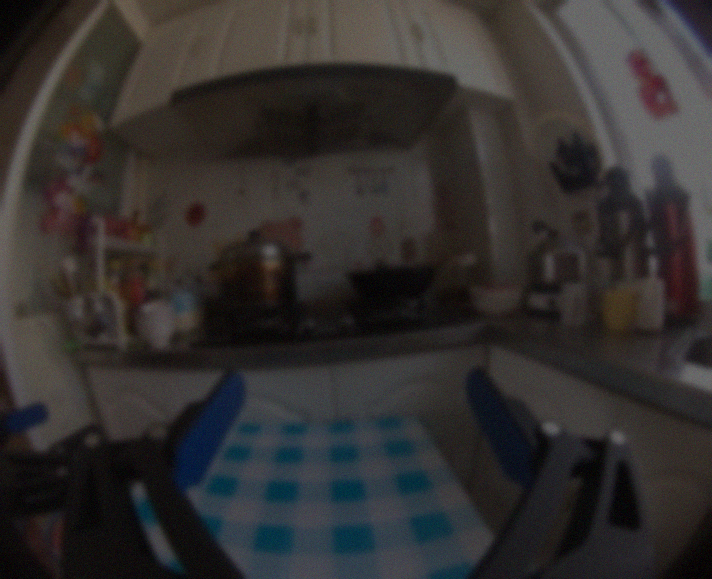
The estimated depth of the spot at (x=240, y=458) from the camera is 453 millimetres.
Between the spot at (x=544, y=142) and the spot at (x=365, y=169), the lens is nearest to the spot at (x=544, y=142).
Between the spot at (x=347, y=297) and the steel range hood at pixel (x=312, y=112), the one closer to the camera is the steel range hood at pixel (x=312, y=112).
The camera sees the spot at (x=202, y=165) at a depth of 1010 millimetres.
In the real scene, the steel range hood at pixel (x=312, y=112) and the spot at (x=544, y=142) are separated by 855 millimetres, point to point.
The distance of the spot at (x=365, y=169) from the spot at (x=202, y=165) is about 755 millimetres.
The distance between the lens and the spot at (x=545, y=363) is 442 millimetres.
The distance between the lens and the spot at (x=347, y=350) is 593 millimetres.
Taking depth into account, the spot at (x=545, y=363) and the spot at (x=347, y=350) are 426 millimetres apart.
